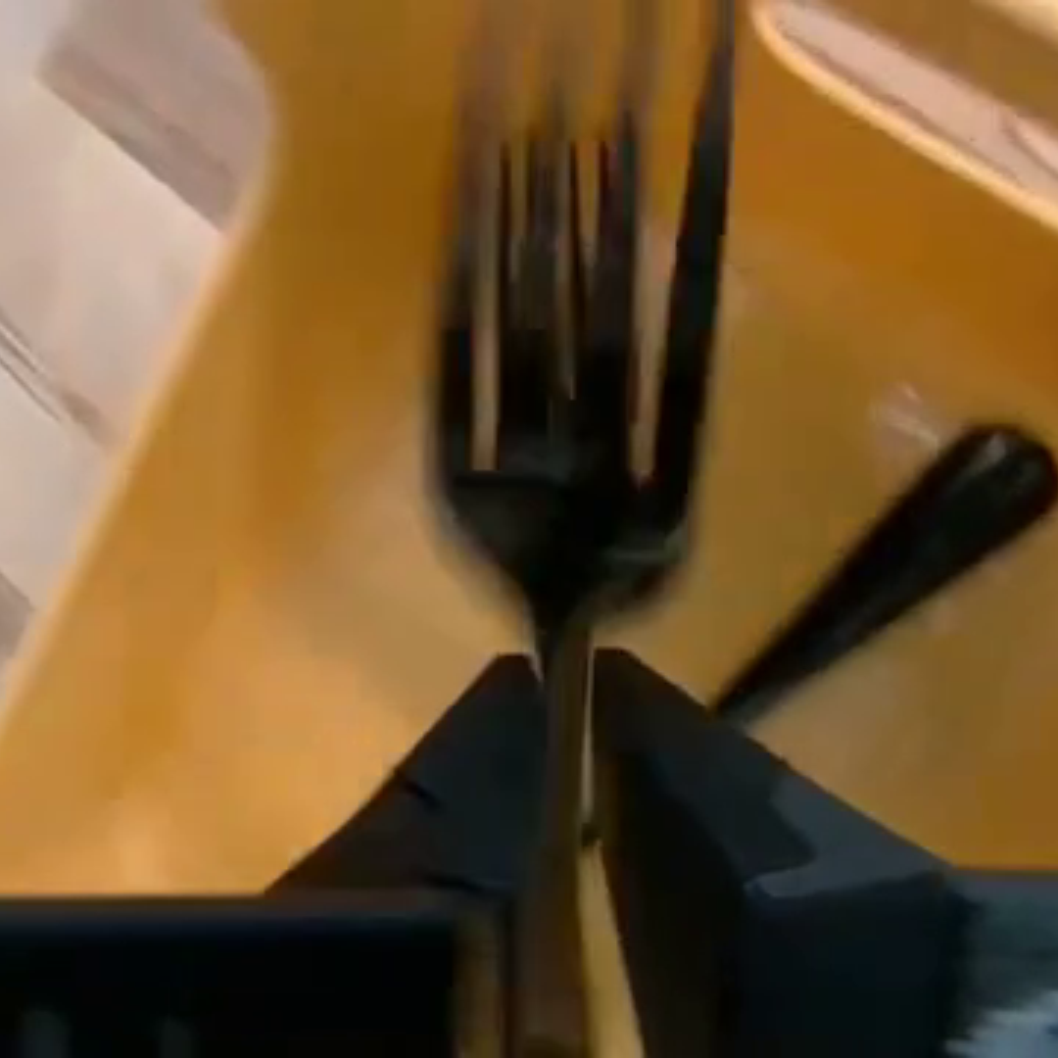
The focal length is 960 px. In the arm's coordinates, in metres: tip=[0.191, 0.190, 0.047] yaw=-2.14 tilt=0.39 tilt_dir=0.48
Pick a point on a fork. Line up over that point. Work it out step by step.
Fork: pixel (574, 518)
Where the gripper would land: (632, 603)
Gap right in the picture ≈ -0.007 m
Gap up in the picture ≈ 0.015 m
Picture right, in the arm's axes = (cos(yaw), sin(yaw)) = (cos(-2.14), sin(-2.14)) = (-0.539, -0.842)
Picture up, in the arm's axes = (-sin(yaw), cos(yaw)) = (0.842, -0.539)
Move = gap right × picture right + gap up × picture up = -0.007 × (-0.539, -0.842) + 0.015 × (0.842, -0.539) = (0.016, -0.002) m
Goal = tip + move = (0.191, 0.190) + (0.016, -0.002) = (0.207, 0.188) m
Length of the move = √(0.016² + (-0.002)²) = 0.016 m
Lined up to begin with (within 0.02 m)? 0.016 < 0.02, so yes
